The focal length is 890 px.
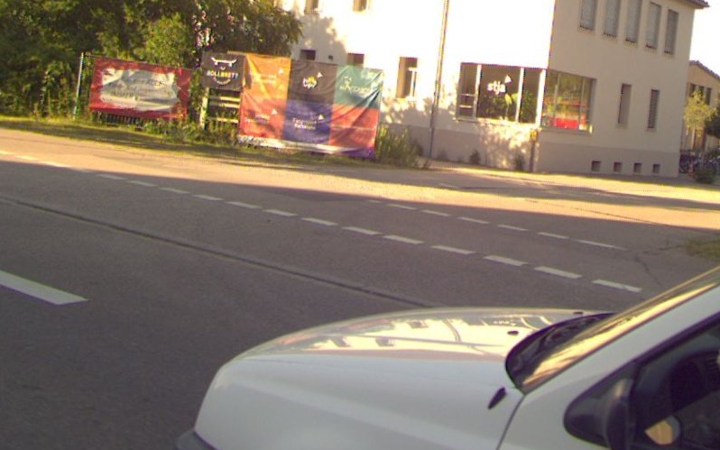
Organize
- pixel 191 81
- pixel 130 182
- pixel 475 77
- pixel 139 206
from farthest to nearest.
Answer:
pixel 475 77, pixel 191 81, pixel 130 182, pixel 139 206

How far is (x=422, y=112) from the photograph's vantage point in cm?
3634

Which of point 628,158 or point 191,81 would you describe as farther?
point 628,158

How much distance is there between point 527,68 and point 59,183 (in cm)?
2283

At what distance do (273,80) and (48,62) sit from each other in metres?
6.51

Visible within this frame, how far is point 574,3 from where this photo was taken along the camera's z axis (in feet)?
108

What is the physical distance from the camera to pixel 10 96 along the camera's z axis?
26.0 meters

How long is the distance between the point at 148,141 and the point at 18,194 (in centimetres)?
1224

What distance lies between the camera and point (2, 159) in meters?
15.4

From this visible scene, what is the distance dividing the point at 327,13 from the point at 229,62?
1511 centimetres

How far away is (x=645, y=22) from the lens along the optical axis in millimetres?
37668

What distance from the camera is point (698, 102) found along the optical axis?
66163 millimetres

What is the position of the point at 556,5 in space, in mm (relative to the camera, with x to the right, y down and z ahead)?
(7329, -7842, 32087)

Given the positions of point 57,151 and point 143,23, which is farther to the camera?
point 143,23

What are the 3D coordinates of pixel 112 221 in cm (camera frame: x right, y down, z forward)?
(-277, -7, 1051)

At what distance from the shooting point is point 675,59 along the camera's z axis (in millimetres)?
40605

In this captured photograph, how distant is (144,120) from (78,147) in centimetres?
634

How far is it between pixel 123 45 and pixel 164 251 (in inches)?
833

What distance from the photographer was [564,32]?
3279 cm

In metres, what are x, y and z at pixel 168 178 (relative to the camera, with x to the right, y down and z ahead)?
(-3.23, -0.80, 15.61)

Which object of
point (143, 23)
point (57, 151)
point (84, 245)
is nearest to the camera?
point (84, 245)

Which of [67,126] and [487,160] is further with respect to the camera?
[487,160]

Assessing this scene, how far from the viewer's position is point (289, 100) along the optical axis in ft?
84.0
